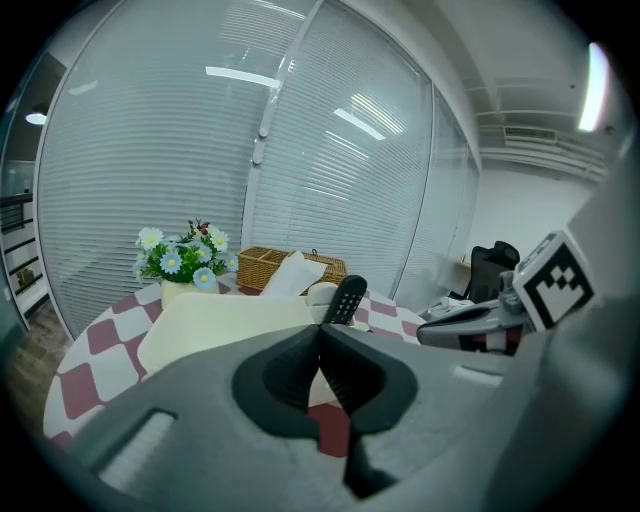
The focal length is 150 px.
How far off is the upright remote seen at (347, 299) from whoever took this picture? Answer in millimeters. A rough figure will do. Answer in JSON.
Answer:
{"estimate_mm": 196}
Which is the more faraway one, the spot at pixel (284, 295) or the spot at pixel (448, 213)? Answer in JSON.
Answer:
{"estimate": "spot at pixel (448, 213)"}
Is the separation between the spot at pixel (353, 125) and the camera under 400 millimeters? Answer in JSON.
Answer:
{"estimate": false}
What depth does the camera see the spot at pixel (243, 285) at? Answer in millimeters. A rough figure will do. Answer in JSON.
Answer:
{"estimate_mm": 394}
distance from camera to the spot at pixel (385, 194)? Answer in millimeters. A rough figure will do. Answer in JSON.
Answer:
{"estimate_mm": 768}
